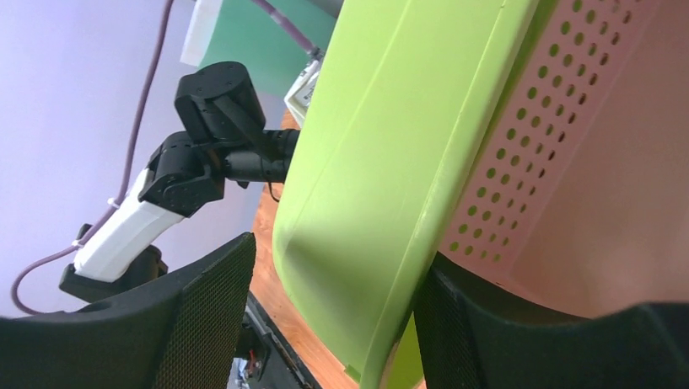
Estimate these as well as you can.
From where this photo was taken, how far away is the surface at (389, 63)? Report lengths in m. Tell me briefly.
Close to 0.115 m.
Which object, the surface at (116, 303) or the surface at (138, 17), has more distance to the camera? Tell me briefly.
The surface at (138, 17) lies farther out.
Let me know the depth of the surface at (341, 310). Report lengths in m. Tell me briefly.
About 0.121 m.
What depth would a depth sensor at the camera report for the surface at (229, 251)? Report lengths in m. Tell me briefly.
0.119 m, roughly.
